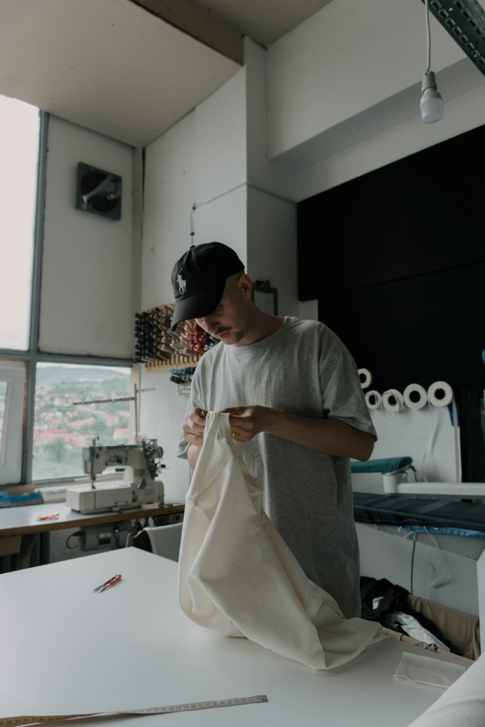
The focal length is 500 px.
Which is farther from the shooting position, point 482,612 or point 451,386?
point 451,386

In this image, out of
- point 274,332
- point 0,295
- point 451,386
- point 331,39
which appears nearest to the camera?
point 274,332

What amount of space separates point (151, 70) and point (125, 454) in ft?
8.53

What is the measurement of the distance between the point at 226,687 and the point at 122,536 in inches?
92.5

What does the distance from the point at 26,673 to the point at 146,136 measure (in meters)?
4.26

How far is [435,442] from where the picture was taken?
267cm

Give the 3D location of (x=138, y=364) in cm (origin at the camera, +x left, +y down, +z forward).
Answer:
(89, 1, 432)

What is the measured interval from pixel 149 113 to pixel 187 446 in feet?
11.1

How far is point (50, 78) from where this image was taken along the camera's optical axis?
354 centimetres

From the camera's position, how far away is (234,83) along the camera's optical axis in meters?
3.45

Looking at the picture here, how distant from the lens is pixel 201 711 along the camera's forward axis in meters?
0.78

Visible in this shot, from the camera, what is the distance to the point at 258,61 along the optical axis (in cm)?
346

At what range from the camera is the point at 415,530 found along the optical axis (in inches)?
85.6

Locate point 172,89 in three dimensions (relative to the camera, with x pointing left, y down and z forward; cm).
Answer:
(51, -200, 365)

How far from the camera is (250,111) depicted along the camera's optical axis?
3.35 m

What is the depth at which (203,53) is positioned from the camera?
3246 millimetres

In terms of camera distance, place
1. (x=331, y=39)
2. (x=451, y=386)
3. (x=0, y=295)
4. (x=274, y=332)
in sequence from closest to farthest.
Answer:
(x=274, y=332) < (x=451, y=386) < (x=331, y=39) < (x=0, y=295)

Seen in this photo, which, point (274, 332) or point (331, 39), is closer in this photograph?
point (274, 332)

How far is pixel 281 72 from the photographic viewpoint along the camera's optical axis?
3.40 meters

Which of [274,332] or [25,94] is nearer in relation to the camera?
[274,332]

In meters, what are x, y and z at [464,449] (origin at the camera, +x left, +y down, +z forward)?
(-1.13, 0.44, 2.55)

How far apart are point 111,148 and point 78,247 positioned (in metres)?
1.01

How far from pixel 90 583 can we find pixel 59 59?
11.1 ft
